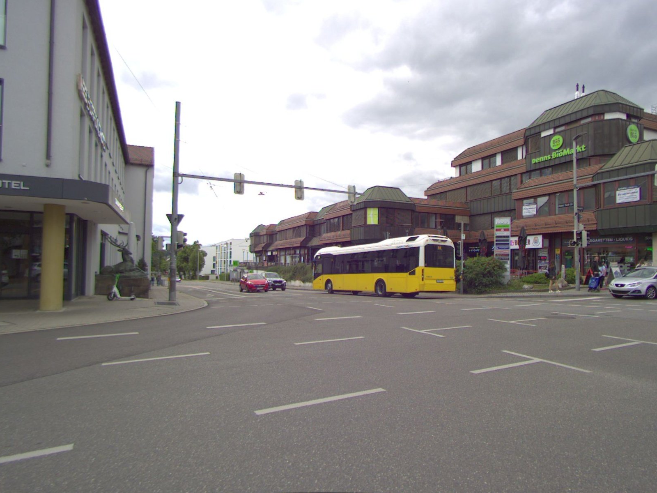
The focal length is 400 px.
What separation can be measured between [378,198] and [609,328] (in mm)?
34161

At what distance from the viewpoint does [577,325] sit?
9080mm

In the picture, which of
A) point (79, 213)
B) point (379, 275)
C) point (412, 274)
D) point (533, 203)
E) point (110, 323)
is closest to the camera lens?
point (110, 323)

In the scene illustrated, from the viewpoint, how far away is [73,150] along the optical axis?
44.2 feet

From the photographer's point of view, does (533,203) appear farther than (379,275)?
Yes

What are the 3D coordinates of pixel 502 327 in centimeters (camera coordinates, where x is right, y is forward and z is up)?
(388, 902, -174)

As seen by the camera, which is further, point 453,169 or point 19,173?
point 453,169

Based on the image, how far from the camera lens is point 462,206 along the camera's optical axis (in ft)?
158

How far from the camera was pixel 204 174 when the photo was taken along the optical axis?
1916 cm

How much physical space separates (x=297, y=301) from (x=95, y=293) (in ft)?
29.5

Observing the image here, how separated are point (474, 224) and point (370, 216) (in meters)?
13.4

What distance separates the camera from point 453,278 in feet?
71.4

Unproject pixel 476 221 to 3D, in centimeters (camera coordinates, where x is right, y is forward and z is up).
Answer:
(1728, 4729, 284)

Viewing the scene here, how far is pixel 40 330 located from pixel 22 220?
1017 cm

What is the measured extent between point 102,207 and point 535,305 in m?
15.3

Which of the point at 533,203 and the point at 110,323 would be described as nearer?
the point at 110,323

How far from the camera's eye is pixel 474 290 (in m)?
24.2

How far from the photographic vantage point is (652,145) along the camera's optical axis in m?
26.6

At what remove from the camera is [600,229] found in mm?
28422

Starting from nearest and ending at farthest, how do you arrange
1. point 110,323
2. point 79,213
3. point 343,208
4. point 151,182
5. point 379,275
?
point 110,323 → point 79,213 → point 379,275 → point 151,182 → point 343,208

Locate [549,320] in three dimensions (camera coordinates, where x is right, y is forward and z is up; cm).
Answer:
(558, 1023, -180)

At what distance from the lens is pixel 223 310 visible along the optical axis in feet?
44.5

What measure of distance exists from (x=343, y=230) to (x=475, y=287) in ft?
84.8
